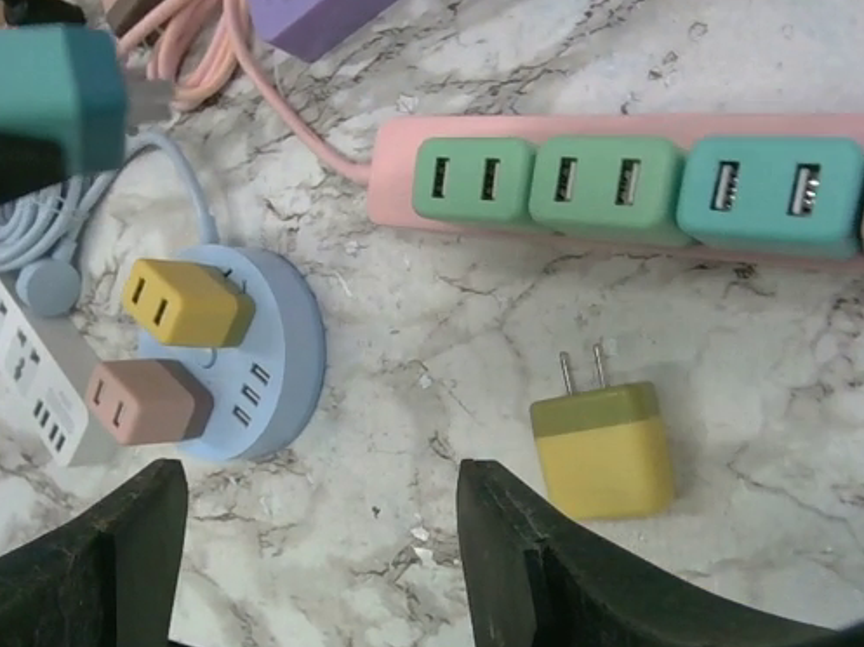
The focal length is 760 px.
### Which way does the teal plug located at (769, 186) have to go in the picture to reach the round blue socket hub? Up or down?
down

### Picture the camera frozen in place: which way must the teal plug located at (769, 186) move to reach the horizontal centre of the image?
left

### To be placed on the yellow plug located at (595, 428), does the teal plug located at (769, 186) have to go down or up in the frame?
down

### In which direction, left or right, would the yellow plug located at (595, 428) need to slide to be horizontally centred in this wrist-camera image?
left

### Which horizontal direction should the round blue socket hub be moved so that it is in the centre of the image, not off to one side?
right

